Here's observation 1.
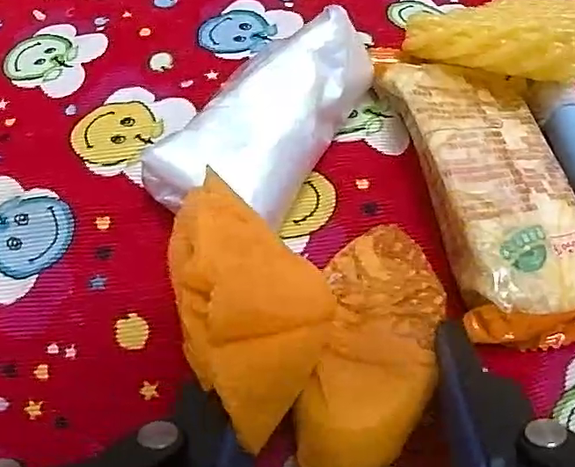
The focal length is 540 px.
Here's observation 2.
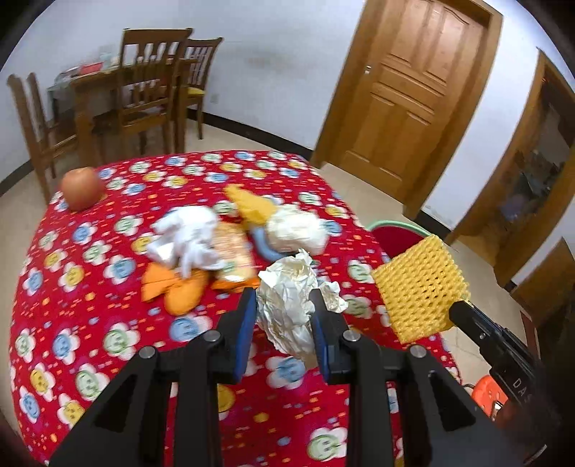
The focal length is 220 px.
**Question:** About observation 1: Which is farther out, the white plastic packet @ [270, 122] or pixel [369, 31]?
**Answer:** Pixel [369, 31]

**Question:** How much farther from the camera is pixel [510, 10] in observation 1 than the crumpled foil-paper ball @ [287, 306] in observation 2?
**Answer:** 2.8in

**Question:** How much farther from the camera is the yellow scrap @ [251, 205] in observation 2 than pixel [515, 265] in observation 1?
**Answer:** 5.2in

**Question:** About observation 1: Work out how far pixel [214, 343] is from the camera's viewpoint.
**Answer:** 3.6in

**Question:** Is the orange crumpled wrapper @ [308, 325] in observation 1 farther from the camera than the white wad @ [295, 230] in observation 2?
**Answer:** Nope

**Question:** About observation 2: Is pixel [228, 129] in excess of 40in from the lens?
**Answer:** Yep

